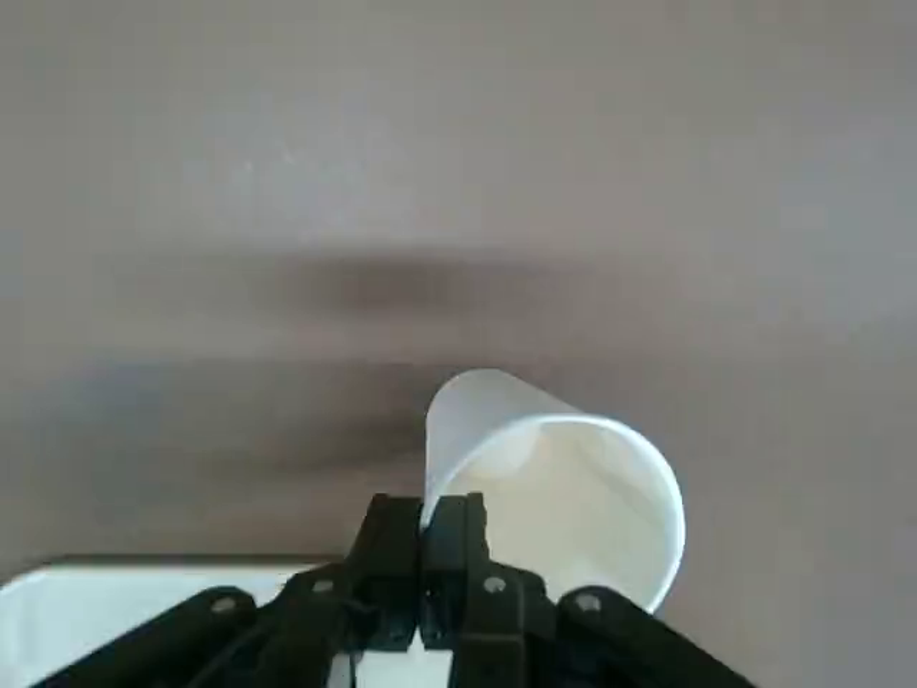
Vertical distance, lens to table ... 11.1 in
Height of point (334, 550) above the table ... 0.0 in
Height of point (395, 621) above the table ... 7.1 in
